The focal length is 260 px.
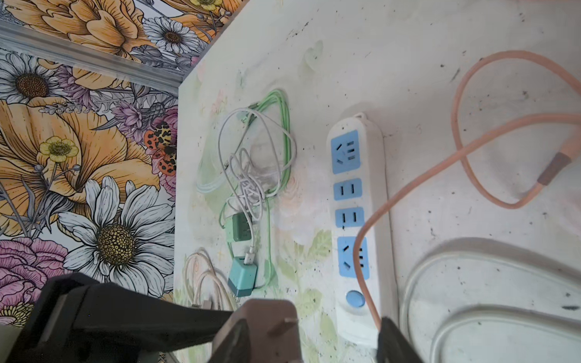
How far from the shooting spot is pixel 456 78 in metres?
0.193

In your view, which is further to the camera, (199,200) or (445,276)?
(199,200)

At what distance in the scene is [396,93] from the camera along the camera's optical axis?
9.18 inches

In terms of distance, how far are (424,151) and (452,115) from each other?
33 mm

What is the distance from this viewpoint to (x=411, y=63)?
0.223 metres

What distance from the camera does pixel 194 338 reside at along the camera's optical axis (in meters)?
0.156

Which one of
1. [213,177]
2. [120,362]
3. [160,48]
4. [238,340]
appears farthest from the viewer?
[160,48]

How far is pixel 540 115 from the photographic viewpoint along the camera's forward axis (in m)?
0.151

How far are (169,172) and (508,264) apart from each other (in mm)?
849

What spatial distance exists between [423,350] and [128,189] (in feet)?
2.625

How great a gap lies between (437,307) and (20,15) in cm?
90.9

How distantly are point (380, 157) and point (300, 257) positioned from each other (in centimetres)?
16.1

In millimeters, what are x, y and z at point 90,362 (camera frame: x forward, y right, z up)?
(132, -95, -81)

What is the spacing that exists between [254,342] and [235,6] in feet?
2.025

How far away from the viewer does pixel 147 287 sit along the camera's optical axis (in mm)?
766

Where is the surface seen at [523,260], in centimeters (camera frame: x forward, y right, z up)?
(15.3, 15.1, -4.8)

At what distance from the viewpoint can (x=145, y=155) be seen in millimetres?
799

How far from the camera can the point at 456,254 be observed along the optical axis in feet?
0.579

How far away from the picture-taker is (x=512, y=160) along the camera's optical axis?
0.161m

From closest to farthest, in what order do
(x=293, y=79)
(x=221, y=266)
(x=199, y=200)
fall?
(x=293, y=79) < (x=221, y=266) < (x=199, y=200)

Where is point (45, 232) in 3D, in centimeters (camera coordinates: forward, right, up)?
(66.1, -56.9, -11.2)

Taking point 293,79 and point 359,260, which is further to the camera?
point 293,79
